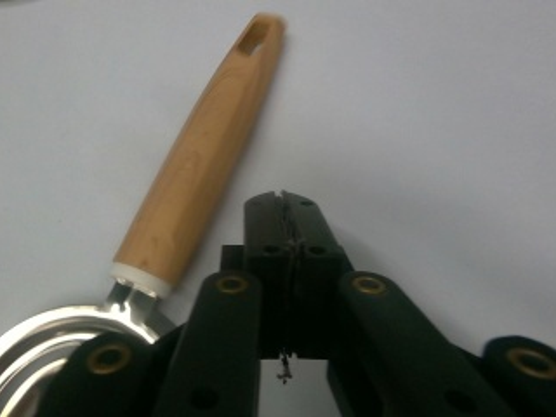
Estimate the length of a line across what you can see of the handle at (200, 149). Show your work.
Actual size ~ 2.1 cm
Endpoints: (178, 137), (233, 166)
Apparent size = sqrt((233 - 178)**2 + (166 - 137)**2) = 62 px
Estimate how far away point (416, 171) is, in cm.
13.7
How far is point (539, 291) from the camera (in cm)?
11.7
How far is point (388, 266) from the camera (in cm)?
12.4
